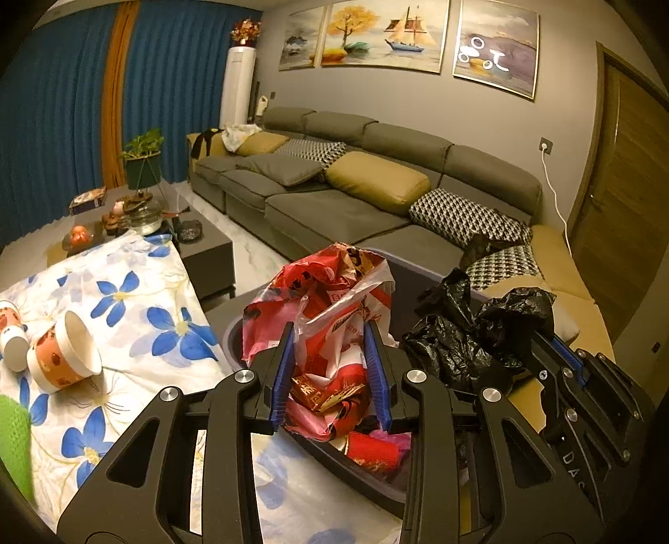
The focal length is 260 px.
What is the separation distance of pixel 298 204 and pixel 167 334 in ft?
3.786

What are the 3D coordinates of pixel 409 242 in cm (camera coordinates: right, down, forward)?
(36.0, -11.2, 113.5)

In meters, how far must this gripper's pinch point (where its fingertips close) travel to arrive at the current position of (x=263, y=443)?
0.124

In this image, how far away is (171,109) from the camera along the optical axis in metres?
2.040

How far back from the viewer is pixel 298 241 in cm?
126.3

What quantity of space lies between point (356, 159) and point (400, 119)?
542mm

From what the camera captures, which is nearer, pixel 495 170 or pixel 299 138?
pixel 495 170

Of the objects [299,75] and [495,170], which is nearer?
[495,170]

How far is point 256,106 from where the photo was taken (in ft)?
8.536

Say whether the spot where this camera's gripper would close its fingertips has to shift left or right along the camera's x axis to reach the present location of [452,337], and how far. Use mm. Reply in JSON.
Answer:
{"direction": "right", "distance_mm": 66}

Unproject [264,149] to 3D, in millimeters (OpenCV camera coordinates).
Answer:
(-570, -988, 1941)

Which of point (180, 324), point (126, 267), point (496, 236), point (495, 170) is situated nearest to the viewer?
point (180, 324)

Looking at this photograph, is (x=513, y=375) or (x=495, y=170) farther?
(x=495, y=170)

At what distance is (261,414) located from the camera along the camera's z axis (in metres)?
0.063

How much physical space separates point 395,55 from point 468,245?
1.604 meters

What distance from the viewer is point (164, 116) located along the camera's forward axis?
2.026 m

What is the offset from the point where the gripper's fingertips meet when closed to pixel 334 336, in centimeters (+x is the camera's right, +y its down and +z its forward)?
(0.1, -0.5, -2.4)

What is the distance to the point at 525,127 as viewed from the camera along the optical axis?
107.1cm

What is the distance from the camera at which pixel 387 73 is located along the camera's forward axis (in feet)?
5.029

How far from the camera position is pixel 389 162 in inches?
58.92

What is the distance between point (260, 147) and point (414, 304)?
2.089m

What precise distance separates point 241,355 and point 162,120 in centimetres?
311.1

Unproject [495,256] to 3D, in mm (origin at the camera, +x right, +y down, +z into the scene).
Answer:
(570, -35, 758)

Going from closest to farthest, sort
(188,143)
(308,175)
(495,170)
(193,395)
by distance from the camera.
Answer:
(193,395), (495,170), (308,175), (188,143)

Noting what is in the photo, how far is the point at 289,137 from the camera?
215.0 cm

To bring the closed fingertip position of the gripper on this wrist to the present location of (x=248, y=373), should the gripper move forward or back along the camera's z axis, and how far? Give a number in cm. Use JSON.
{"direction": "back", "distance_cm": 5.6}

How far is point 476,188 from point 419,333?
151.6 cm
